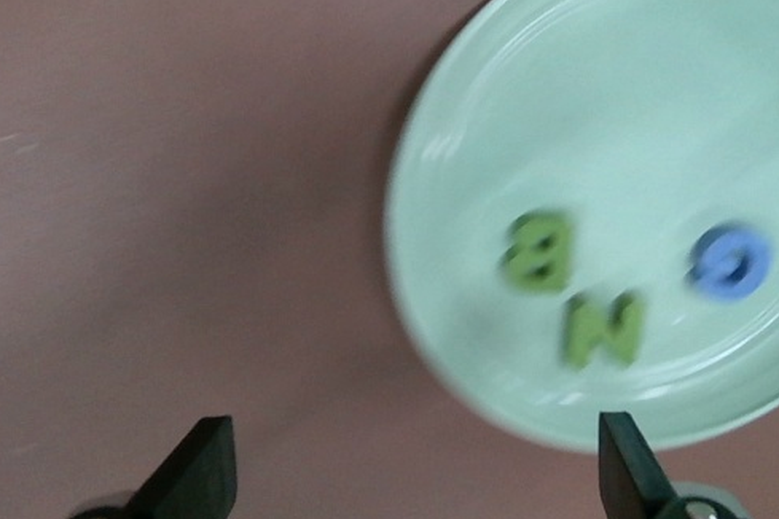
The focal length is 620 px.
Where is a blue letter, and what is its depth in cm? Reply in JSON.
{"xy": [730, 261], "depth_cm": 24.4}
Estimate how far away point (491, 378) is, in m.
0.24
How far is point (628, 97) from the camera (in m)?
0.22
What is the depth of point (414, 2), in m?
0.21
